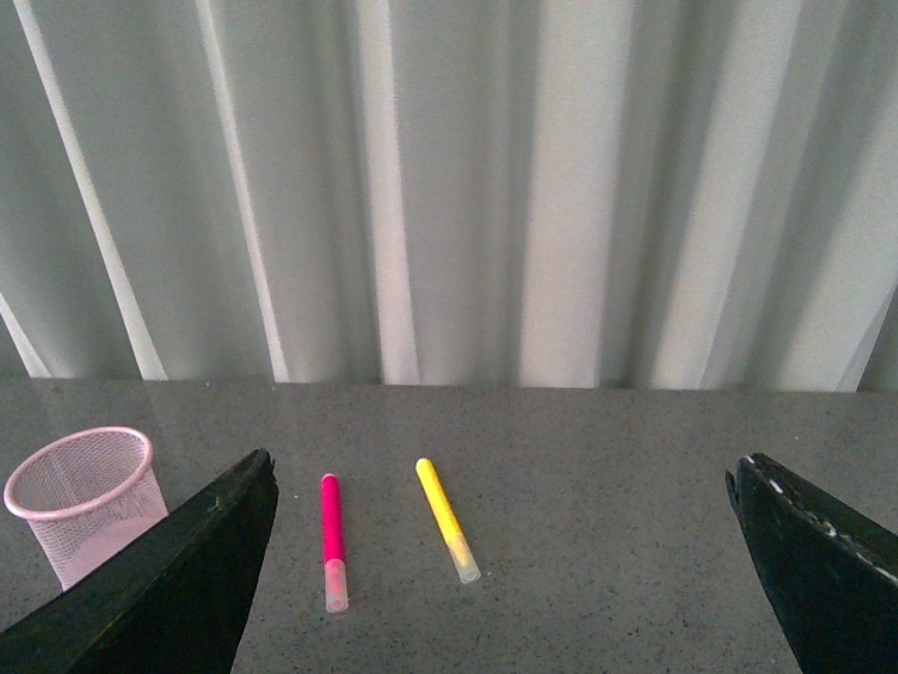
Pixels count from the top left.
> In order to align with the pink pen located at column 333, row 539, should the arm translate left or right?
left
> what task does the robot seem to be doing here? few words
probably putting markers into the mesh basket
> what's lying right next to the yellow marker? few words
a pink marker, to its left
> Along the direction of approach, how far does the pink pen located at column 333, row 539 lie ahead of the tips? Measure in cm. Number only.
23
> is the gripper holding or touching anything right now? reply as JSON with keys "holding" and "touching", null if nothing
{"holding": null, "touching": null}
